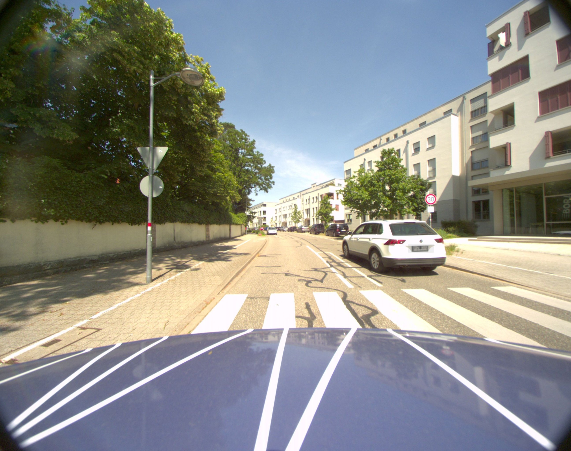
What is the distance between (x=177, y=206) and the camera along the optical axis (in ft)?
38.9

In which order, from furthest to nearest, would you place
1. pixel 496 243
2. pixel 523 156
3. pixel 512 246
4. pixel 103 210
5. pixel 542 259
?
1. pixel 523 156
2. pixel 496 243
3. pixel 512 246
4. pixel 542 259
5. pixel 103 210

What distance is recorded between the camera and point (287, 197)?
77190 millimetres

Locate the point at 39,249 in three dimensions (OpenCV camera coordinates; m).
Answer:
(-7.04, 0.63, 5.70)

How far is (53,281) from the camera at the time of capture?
594 cm

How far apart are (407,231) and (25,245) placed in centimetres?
1023

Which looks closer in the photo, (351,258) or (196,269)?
(196,269)

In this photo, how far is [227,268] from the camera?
7.46 m

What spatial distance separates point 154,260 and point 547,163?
23664mm

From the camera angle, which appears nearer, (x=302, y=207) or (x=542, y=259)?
(x=542, y=259)

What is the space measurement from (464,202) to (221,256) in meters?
27.6

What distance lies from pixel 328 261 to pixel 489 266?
5553 millimetres

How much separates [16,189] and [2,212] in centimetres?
63

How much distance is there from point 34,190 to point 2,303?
2906mm

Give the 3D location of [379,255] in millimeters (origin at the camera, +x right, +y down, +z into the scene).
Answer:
(2634, 789, 5698)

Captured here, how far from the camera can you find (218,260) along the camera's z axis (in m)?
8.87

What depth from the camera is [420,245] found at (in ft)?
16.1

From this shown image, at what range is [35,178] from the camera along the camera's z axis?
522cm

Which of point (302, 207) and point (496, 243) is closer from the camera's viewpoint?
point (496, 243)

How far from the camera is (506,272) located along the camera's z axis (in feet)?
20.1

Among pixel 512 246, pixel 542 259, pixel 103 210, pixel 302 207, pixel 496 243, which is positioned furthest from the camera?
pixel 302 207

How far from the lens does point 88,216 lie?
666 cm

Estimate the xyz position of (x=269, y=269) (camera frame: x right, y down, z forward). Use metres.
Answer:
(-0.68, 1.60, 7.78)
